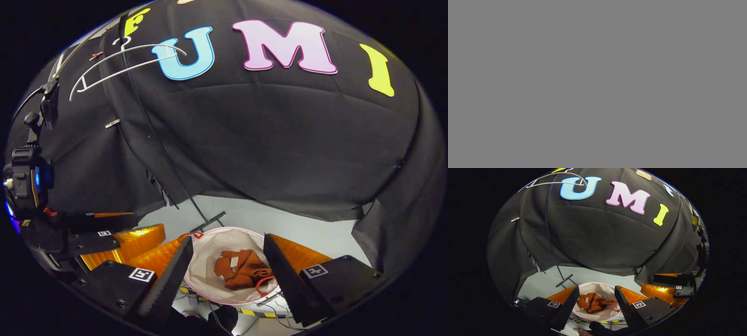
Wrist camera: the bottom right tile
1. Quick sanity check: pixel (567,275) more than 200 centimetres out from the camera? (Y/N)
N
